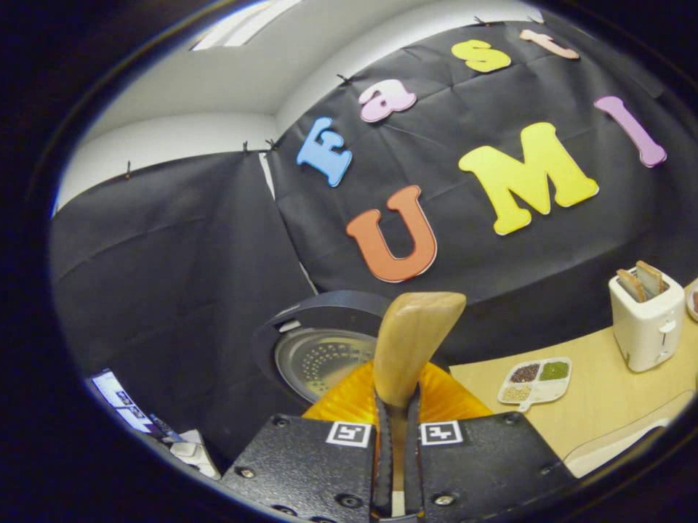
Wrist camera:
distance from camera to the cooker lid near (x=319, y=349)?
205 millimetres
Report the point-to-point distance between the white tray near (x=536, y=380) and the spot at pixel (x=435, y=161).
724 millimetres
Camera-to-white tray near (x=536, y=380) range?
319 millimetres
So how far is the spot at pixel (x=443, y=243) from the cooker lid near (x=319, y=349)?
545 millimetres
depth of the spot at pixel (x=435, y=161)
611 millimetres
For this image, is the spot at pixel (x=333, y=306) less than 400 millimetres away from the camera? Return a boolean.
true
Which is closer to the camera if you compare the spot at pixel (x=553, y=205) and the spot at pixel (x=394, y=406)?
the spot at pixel (x=394, y=406)
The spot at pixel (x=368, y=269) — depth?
800 millimetres
